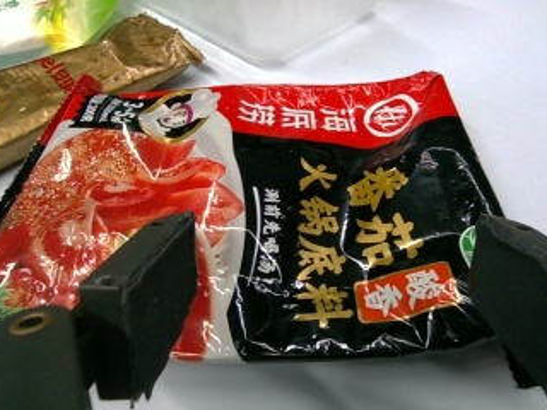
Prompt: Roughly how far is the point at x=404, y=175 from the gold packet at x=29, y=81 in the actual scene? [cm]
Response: 21.7 cm

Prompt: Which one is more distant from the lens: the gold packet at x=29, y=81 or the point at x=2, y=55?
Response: The point at x=2, y=55

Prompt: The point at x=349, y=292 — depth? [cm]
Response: 12.7 cm

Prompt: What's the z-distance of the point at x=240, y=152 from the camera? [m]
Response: 0.162 m

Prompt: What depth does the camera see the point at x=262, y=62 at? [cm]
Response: 26.9 cm

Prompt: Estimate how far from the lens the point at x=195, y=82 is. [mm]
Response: 264 mm

